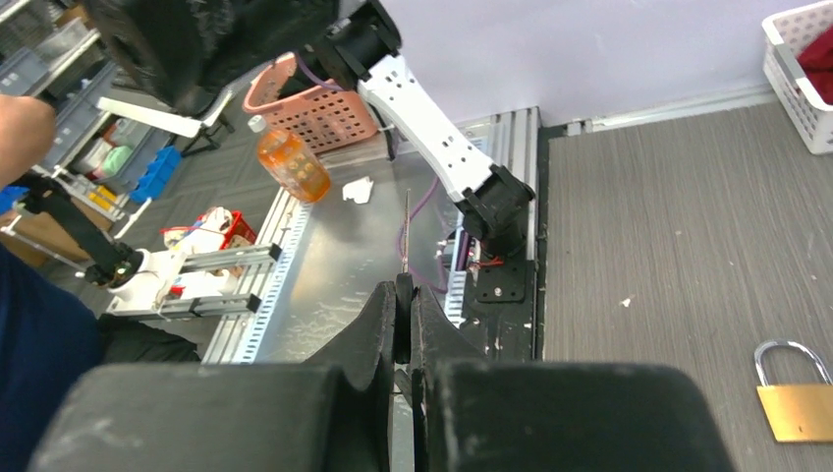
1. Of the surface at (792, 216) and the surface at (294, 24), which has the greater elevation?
the surface at (294, 24)
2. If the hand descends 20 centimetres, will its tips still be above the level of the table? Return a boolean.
true
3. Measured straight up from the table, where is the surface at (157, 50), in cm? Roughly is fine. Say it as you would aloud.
fifty centimetres
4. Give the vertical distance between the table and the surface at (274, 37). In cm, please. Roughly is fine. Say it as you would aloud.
forty-seven centimetres
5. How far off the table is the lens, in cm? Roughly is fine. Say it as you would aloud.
fifty-three centimetres
